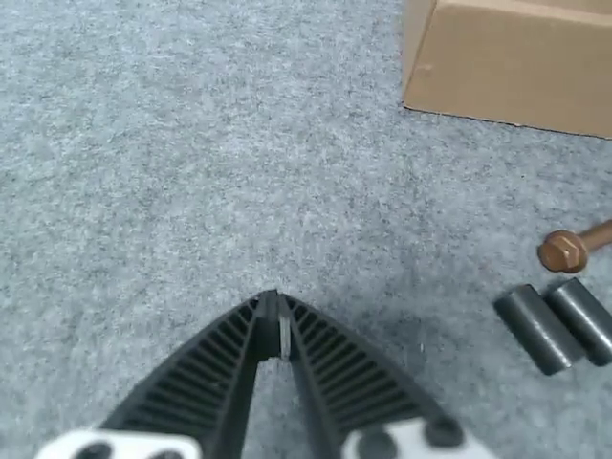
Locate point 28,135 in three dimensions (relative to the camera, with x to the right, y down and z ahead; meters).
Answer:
(-0.145, -0.050, 0.227)

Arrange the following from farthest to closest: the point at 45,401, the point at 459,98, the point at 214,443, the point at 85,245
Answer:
the point at 459,98
the point at 85,245
the point at 45,401
the point at 214,443

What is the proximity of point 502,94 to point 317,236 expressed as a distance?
12.9cm

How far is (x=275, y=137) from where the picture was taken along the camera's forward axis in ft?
0.778

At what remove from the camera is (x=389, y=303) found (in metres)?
0.192

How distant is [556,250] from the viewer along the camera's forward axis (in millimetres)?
196

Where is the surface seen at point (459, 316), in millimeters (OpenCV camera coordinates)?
(68, 38, 191)

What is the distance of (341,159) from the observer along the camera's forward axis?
0.760ft

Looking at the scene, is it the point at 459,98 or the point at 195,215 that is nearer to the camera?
the point at 195,215

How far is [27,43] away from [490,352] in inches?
12.17

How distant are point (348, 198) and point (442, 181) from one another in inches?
2.05

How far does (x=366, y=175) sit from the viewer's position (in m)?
0.227

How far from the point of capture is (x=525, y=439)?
6.60 inches

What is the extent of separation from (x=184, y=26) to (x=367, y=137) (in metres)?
0.143

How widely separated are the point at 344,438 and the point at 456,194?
0.565ft

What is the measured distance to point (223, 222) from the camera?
20.8cm

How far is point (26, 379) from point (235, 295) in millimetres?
86

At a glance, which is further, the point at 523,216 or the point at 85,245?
the point at 523,216

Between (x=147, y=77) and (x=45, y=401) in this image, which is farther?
(x=147, y=77)

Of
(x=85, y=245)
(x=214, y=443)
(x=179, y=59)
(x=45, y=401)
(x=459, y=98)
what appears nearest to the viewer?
(x=214, y=443)

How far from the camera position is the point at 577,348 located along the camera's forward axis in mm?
170

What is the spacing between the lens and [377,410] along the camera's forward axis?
84 millimetres

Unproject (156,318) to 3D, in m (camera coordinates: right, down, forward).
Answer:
(-0.062, 0.038, 0.182)
